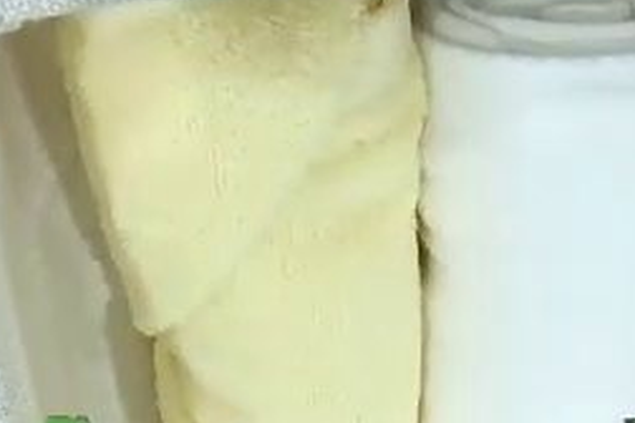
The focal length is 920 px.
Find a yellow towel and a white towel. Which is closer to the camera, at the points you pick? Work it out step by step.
Yellow towel: pixel (250, 122), depth ≈ 17.2 cm
White towel: pixel (575, 96), depth ≈ 19.2 cm
Comparison: 17.2 < 19.2
Closer: yellow towel
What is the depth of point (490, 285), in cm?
22.6
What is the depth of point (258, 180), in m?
0.180
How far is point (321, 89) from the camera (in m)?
0.172
